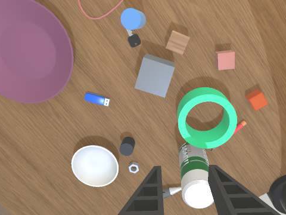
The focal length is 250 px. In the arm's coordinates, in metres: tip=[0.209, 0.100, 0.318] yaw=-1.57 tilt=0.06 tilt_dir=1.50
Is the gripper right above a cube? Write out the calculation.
Cube: at (155, 75)
Where the gripper would land: (173, 66)
Gap right in the picture ~ -0.031 m
Gap up in the picture ~ -0.005 m
Picture right, in the arm's axes = (cos(yaw), sin(yaw)) = (cos(-1.57), sin(-1.57)) = (0.001, -1.000)
Picture up, in the arm's axes = (-sin(yaw), cos(yaw)) = (1.000, 0.001)
Move = gap right * picture right + gap up * picture up = -0.031 * (0.001, -1.000) + (-0.005) * (1.000, 0.001) = (-0.005, 0.031) m
Target = tip + move = (0.209, 0.100) + (-0.005, 0.031) = (0.204, 0.131) m
Distance to move = sqrt((-0.005)**2 + 0.031**2) = 0.031 m
Lined up (within 0.02 m)? 0.031 >= 0.02, so no
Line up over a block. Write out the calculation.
Block: at (256, 99)
Where the gripper would land: (173, 66)
Gap right in the picture ~ 0.145 m
Gap up in the picture ~ -0.054 m
Picture right, in the arm's axes = (cos(yaw), sin(yaw)) = (cos(-1.57), sin(-1.57)) = (0.001, -1.000)
Picture up, in the arm's axes = (-sin(yaw), cos(yaw)) = (1.000, 0.001)
Move = gap right * picture right + gap up * picture up = 0.145 * (0.001, -1.000) + (-0.054) * (1.000, 0.001) = (-0.054, -0.145) m
Target = tip + move = (0.209, 0.100) + (-0.054, -0.145) = (0.155, -0.045) m
Distance to move = sqrt((-0.054)**2 + (-0.145)**2) = 0.155 m
Lined up before the move (within 0.02 m)? 0.155 >= 0.02, so no
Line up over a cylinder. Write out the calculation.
Cylinder: at (132, 19)
Where the gripper would land: (173, 66)
Gap right in the picture ~ -0.060 m
Gap up in the picture ~ 0.079 m
Picture right, in the arm's axes = (cos(yaw), sin(yaw)) = (cos(-1.57), sin(-1.57)) = (0.001, -1.000)
Picture up, in the arm's axes = (-sin(yaw), cos(yaw)) = (1.000, 0.001)
Move = gap right * picture right + gap up * picture up = -0.060 * (0.001, -1.000) + 0.079 * (1.000, 0.001) = (0.079, 0.060) m
Target = tip + move = (0.209, 0.100) + (0.079, 0.060) = (0.288, 0.160) m
Distance to move = sqrt(0.079**2 + 0.060**2) = 0.099 m
Lined up before the move (within 0.02 m)? 0.099 >= 0.02, so no
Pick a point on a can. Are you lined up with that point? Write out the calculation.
Can: at (195, 176)
Where the gripper would land: (173, 66)
Gap right in the picture ~ 0.032 m
Gap up in the picture ~ -0.147 m
Picture right, in the arm's axes = (cos(yaw), sin(yaw)) = (cos(-1.57), sin(-1.57)) = (0.001, -1.000)
Picture up, in the arm's axes = (-sin(yaw), cos(yaw)) = (1.000, 0.001)
Move = gap right * picture right + gap up * picture up = 0.032 * (0.001, -1.000) + (-0.147) * (1.000, 0.001) = (-0.147, -0.032) m
Target = tip + move = (0.209, 0.100) + (-0.147, -0.032) = (0.062, 0.068) m
Distance to move = sqrt((-0.147)**2 + (-0.032)**2) = 0.150 m
Lined up (within 0.02 m)? 0.150 >= 0.02, so no
